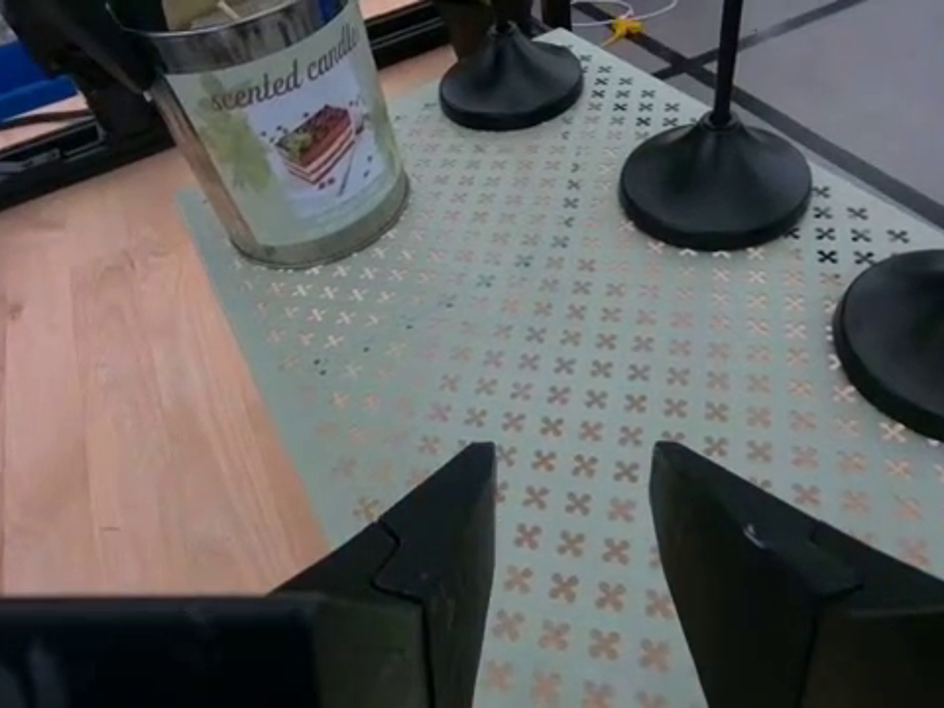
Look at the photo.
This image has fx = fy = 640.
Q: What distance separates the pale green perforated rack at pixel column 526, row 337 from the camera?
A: 21.4 cm
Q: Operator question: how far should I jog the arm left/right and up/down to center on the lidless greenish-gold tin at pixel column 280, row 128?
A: 8.3 cm left, then 5.3 cm up
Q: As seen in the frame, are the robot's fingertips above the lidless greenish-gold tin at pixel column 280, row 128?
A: no
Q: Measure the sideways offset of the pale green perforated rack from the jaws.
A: 0.4 cm left
